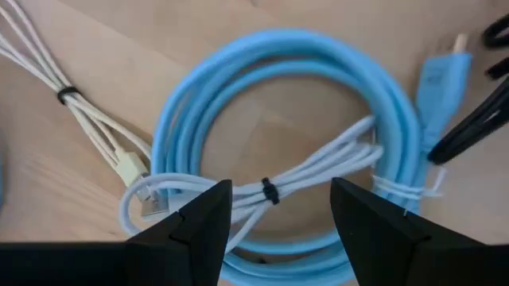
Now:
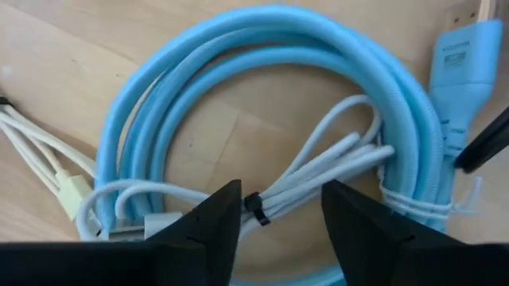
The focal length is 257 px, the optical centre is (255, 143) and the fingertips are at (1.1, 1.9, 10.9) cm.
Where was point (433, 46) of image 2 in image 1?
[422, 65]
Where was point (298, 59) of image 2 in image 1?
[313, 71]
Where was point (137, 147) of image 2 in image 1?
[181, 138]
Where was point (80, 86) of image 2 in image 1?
[137, 81]
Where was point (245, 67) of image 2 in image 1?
[269, 75]
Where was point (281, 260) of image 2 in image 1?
[291, 228]
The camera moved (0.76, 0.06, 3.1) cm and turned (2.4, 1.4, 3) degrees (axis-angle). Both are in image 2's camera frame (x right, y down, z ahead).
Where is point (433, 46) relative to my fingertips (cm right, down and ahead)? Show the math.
Match in image 1: (422, 65)
Lens distortion: small
Without the rotation = (422, 65) rotated by (-2.4, -1.4, -3) degrees = (407, 69)
Disparity in x = 407 − 433 = -26 px
Pixels from centre = 407 − 255 = 152 px
Depth = (focal length × move right − pixels from centre × move ahead) ÷ disparity = (257 × 0.76 − 152 × 3.1) ÷ (-26) = (195.32 − 471.2) ÷ (-26) = -275.88 ÷ (-26) = 10.6 cm
Right of the camera = (x − centre x) × depth ÷ focal length = (433 − 255) × 10.6 ÷ 257 = 7.3 cm
Down from the camera = (y − centre y) × depth ÷ focal length = (46 − 143) × 10.6 ÷ 257 = -4.0 cm
From the fingertips = (right, down, depth) − fingertips = (7.3, -4.0, 10.6) − (1.1, 1.9, 10.9) = (6.2, -5.9, -0.3) cm
Between the fingers? no
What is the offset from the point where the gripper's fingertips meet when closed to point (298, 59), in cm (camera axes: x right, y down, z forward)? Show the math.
Match in image 1: (313, 71)
Lens distortion: small
Without the rotation = (313, 71) rotated by (-2.4, -1.4, -3) degrees = (302, 80)
Disparity in y = 80 − 59 = 21 px
Pixels from centre = 80 − 143 = -63 px
Depth = (focal length × move down − pixels from centre × move ahead) ÷ disparity = (257 × 0.06 − (-63) × 3.1) ÷ 21 = (15.42 − (-195.3)) ÷ 21 = 210.72 ÷ 21 = 10.0 cm
Right of the camera = (x − centre x) × depth ÷ focal length = (298 − 255) × 10.0 ÷ 257 = 1.7 cm
Down from the camera = (y − centre y) × depth ÷ focal length = (59 − 143) × 10.0 ÷ 257 = -3.3 cm
From the fingertips = (right, down, depth) − fingertips = (1.7, -3.3, 10.0) − (1.1, 1.9, 10.9) = (0.6, -5.2, -0.9) cm
Between the fingers? no
